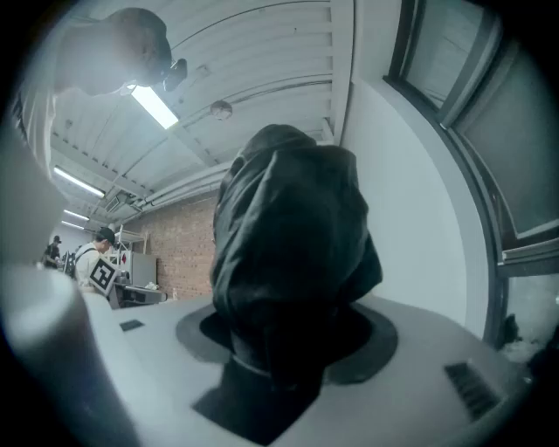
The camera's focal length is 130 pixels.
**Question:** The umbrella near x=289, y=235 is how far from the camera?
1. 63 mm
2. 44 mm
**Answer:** 1

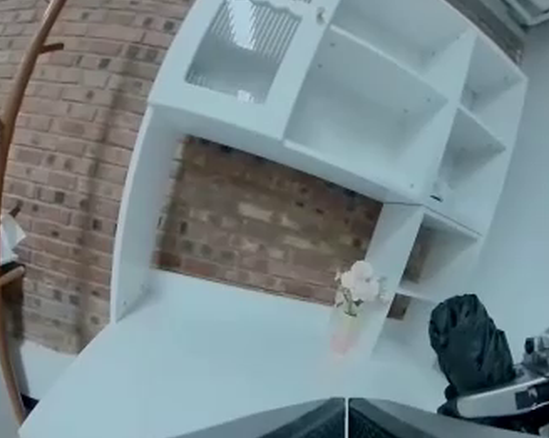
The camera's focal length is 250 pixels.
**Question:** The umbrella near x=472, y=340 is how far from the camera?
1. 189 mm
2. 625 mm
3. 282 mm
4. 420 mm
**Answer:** 1

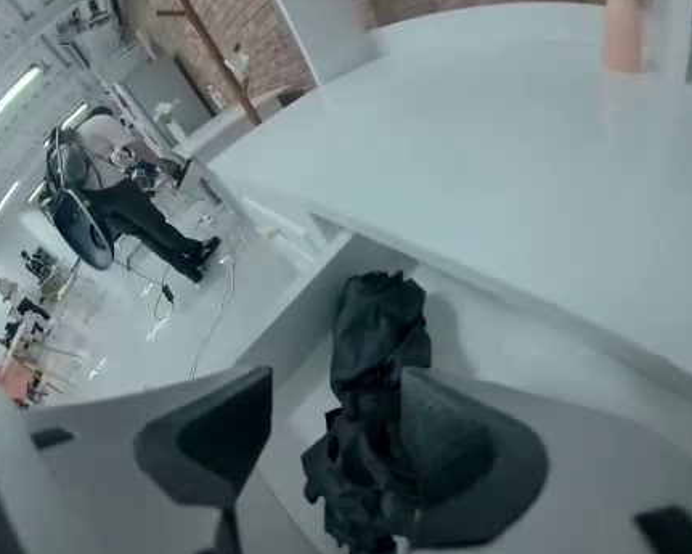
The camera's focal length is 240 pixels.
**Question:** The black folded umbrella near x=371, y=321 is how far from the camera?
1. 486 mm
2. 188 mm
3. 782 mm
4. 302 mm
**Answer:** 2

